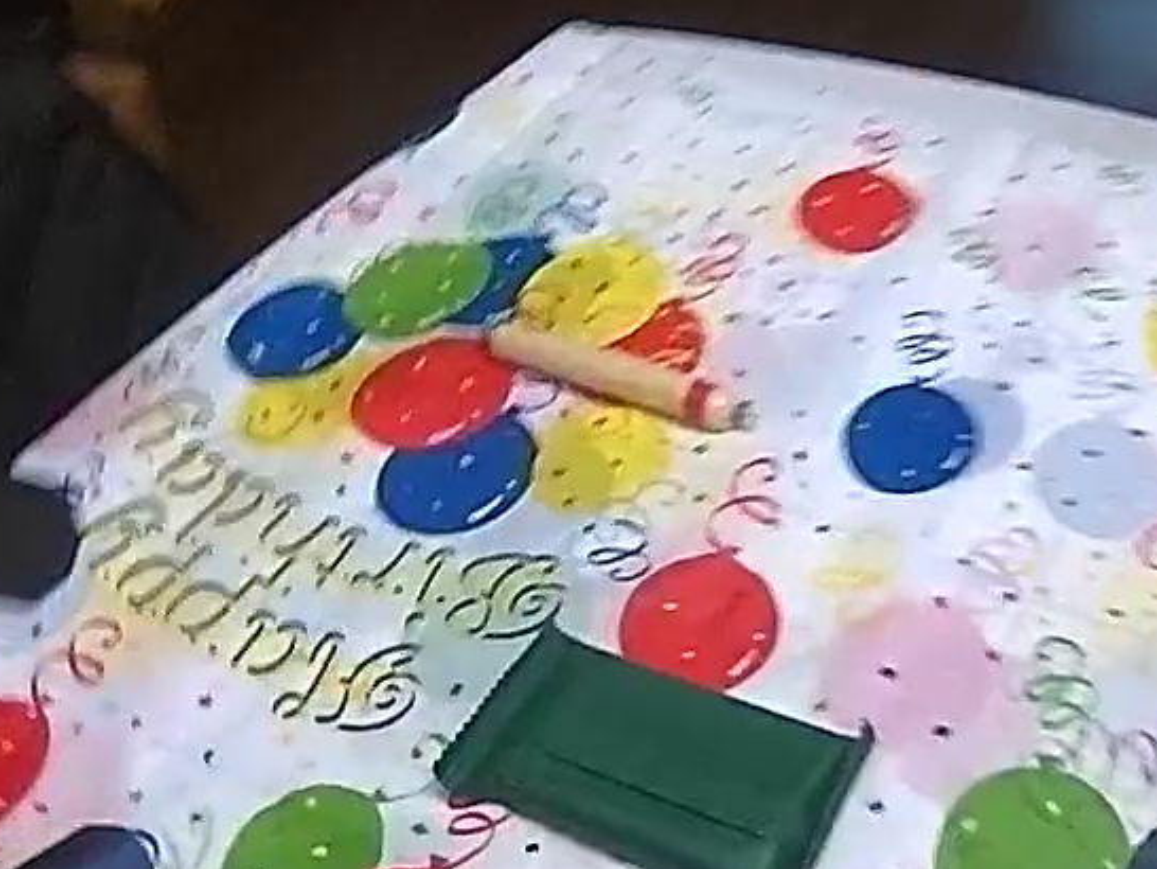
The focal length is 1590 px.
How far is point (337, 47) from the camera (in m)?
2.172
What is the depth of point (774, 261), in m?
0.502
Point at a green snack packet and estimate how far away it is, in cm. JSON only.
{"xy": [674, 776], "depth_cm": 35.0}
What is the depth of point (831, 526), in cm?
41.6
